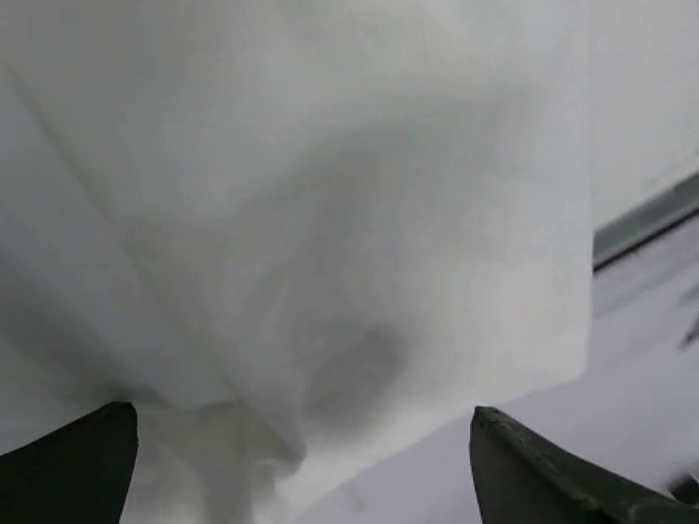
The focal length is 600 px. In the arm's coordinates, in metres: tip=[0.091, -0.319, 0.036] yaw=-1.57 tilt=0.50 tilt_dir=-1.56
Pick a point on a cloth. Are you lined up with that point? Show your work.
Cloth: at (273, 211)
Spot straight below the gripper: (267, 366)
Error right in the picture ≈ 0.006 m
Error up in the picture ≈ 0.046 m
Picture right, in the arm's axes = (cos(yaw), sin(yaw)) = (cos(-1.57), sin(-1.57)) = (0.001, -1.000)
Picture up, in the arm's axes = (-sin(yaw), cos(yaw)) = (1.000, 0.001)
Move = error right × picture right + error up × picture up = 0.006 × (0.001, -1.000) + 0.046 × (1.000, 0.001) = (0.046, -0.006) m
Goal = tip + move = (0.091, -0.319) + (0.046, -0.006) = (0.137, -0.325) m
Length of the move = √(0.046² + (-0.006)²) = 0.046 m
Lined up (within 0.02 m)? 0.046 ≥ 0.02, so no
